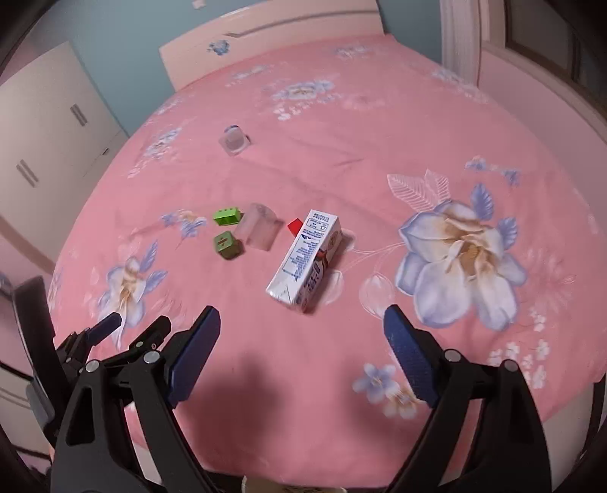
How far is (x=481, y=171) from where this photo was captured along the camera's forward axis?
1.025 ft

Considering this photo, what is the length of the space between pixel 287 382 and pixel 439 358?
0.209 metres

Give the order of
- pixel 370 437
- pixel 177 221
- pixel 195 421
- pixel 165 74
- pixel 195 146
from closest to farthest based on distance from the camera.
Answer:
pixel 370 437, pixel 195 421, pixel 177 221, pixel 195 146, pixel 165 74

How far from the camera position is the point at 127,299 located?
358 millimetres

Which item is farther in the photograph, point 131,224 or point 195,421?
point 131,224

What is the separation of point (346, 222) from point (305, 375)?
0.213 metres

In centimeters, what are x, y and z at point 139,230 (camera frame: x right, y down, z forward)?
(-37.7, -4.2, 45.1)

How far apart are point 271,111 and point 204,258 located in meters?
0.499

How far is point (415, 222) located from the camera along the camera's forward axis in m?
0.299

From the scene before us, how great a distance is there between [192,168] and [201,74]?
1619 mm

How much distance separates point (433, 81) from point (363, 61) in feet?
1.282

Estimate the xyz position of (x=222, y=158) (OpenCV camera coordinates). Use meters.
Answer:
(-0.193, -0.224, 0.524)

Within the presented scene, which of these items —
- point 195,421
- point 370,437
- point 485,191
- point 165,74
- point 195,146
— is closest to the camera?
point 370,437

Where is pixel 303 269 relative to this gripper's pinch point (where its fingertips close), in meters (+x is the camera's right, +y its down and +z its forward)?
(0.002, -0.014, 0.130)

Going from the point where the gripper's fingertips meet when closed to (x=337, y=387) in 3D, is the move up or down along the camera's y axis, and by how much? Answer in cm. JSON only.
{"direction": "down", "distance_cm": 11.4}

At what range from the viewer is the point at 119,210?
557 millimetres

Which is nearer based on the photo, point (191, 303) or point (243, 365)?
point (243, 365)

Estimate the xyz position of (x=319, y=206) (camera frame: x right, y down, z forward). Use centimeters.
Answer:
(2.9, -6.7, 36.3)

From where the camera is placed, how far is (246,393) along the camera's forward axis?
0.234 metres

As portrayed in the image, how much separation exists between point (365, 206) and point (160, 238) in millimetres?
394

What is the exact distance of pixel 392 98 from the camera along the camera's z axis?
515 mm

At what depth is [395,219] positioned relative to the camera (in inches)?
12.24

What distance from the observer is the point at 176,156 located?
62.1 cm

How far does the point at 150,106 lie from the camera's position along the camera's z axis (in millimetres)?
1614

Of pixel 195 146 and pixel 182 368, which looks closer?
pixel 182 368

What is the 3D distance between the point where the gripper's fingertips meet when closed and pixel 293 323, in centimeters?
15.4

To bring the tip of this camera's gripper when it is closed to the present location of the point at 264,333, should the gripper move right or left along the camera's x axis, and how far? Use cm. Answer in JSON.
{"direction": "left", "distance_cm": 4.6}
